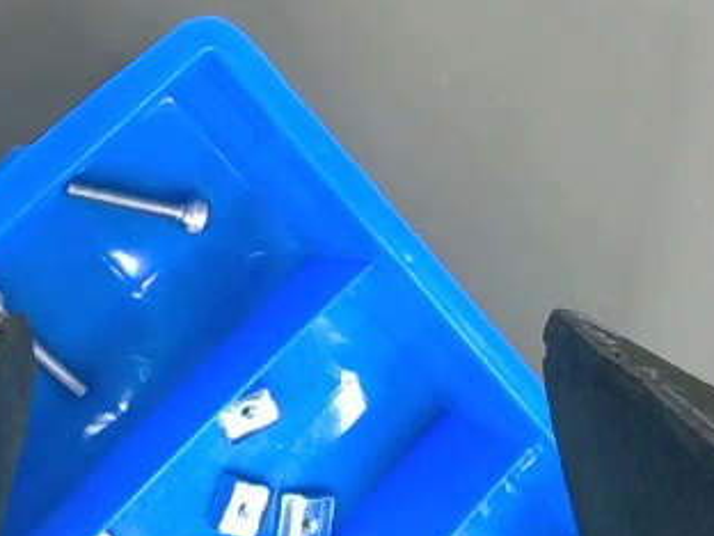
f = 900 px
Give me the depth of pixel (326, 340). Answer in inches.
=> 13.1 in.
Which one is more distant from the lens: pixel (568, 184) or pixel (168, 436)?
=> Pixel (568, 184).
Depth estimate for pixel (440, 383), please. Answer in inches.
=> 13.2 in.
